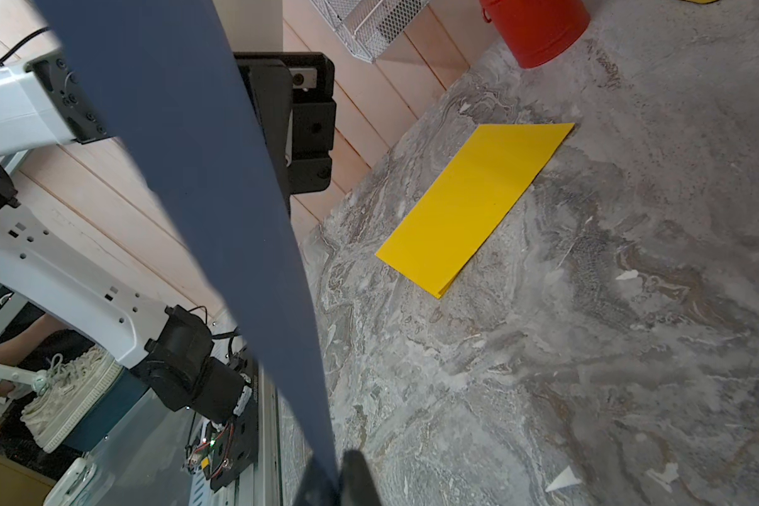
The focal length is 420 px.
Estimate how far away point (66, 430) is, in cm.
84.6
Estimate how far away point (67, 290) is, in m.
0.428
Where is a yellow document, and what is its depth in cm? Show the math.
Location: (445, 228)
Opposite edges: (407, 277), (526, 125)
Span in the image = sqrt((526 - 407)**2 + (277 - 125)**2) = 193 px
Physical span ~ 20.9 cm
Distance from the camera = focal length * physical span / span in the image = 420 * 20.9 / 193 = 45.5 cm
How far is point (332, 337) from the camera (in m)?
0.508
